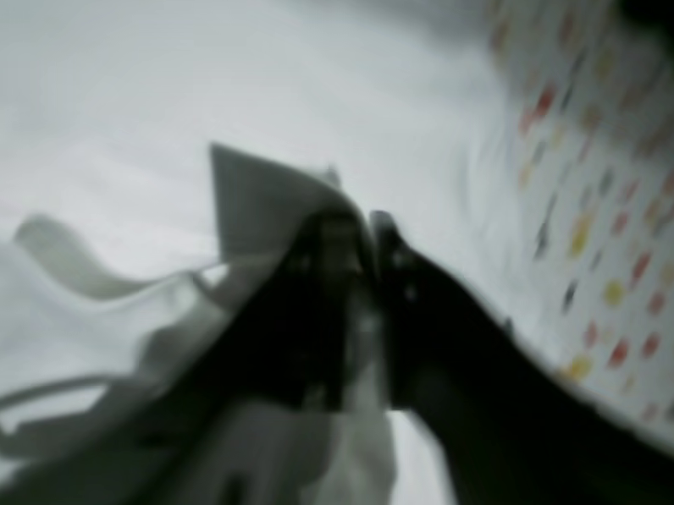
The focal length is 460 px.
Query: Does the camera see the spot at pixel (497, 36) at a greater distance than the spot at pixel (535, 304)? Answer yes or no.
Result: yes
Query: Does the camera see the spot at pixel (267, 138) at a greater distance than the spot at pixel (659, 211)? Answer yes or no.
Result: no
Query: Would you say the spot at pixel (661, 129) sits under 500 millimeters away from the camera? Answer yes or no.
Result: yes
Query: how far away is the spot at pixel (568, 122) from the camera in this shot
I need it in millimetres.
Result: 290 millimeters
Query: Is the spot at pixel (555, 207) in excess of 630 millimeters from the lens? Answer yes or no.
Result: no
